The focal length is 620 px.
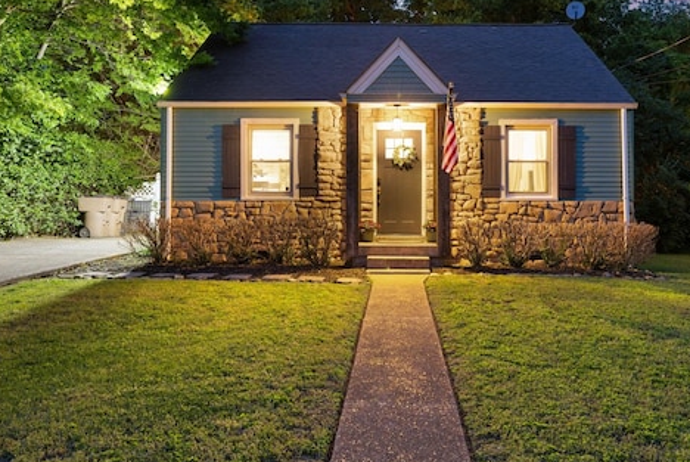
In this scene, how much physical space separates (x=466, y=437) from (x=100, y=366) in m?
2.93

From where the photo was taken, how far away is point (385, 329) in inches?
242

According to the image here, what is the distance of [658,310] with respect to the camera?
677 centimetres

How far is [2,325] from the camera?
251 inches

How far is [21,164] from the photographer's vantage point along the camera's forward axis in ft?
46.5

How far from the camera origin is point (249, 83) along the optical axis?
11.8 m

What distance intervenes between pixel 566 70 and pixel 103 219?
1173 cm

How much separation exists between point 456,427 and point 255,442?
1.15 m

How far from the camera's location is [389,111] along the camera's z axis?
471 inches

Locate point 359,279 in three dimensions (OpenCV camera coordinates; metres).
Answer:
(0.22, 0.71, 9.19)

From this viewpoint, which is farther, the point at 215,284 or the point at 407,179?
the point at 407,179

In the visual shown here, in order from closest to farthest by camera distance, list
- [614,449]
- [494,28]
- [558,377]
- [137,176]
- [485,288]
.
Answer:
[614,449], [558,377], [485,288], [494,28], [137,176]

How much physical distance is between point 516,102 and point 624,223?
9.30 ft

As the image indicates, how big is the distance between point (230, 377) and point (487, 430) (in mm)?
1953

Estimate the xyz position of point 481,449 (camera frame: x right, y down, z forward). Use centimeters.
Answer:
(74, 118, 337)

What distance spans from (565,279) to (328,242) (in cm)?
388

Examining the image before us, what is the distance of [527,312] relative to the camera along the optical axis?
21.9 ft

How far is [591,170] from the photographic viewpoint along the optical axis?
36.8 feet

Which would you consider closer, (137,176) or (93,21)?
(93,21)

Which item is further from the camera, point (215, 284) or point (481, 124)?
point (481, 124)

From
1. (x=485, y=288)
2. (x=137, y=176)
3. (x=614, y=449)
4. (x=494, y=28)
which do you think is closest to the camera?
(x=614, y=449)

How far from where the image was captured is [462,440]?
11.4ft

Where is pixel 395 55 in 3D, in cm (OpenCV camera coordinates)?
(88, -303, 1052)
